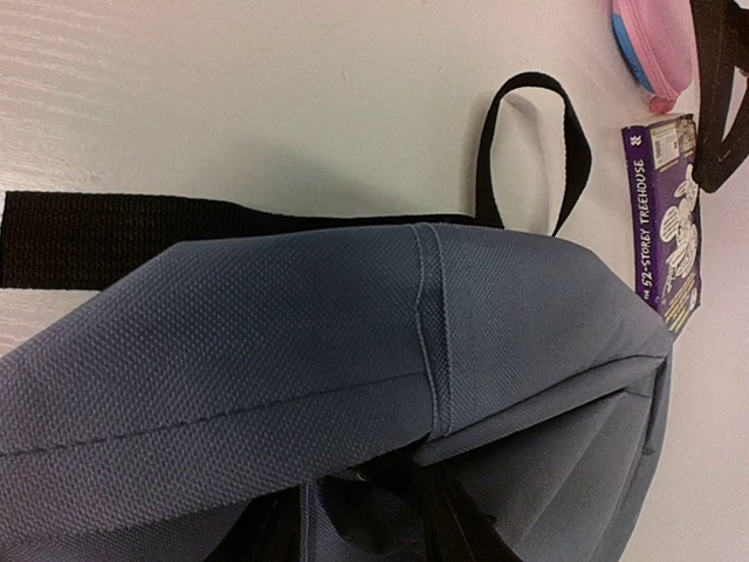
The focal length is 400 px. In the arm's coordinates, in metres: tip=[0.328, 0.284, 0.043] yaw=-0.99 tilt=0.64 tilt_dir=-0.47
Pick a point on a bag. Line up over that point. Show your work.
Bag: at (427, 389)
Spot straight below the gripper: (366, 476)
Error right in the image ~ 0.018 m
Error up in the image ~ 0.022 m
Image right, in the arm's axes = (cos(yaw), sin(yaw)) = (cos(-0.99), sin(-0.99)) = (0.549, -0.836)
Image up, in the arm's axes = (-sin(yaw), cos(yaw)) = (0.836, 0.549)
Move = error right * image right + error up * image up = 0.018 * (0.549, -0.836) + 0.022 * (0.836, 0.549) = (0.028, -0.003) m
New position = tip + move = (0.328, 0.284) + (0.028, -0.003) = (0.356, 0.281) m
Distance to move = sqrt(0.028**2 + (-0.003)**2) = 0.028 m
Lined up already (within 0.02 m)? 0.028 >= 0.02, so no
